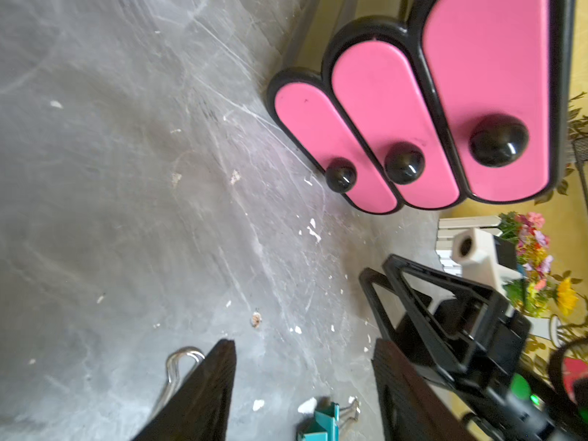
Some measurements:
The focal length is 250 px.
Is point (86,101) farther from the camera than point (258,232)? Answer yes or no.
Answer:
no
Which one is farther, camera-wise: point (472,68) or point (260,302)? Use a full sentence.
Answer:
Seen from the camera, of point (472,68) and point (260,302) the further one is point (260,302).
Range to point (117,344)? Use a full sentence.
Answer:
The range from the camera to point (117,344) is 132mm.
Give the 3D distance separating point (465,346) and point (86,101). Use a full sentence.
Answer:
A straight line from point (465,346) to point (86,101) would be 266mm long.
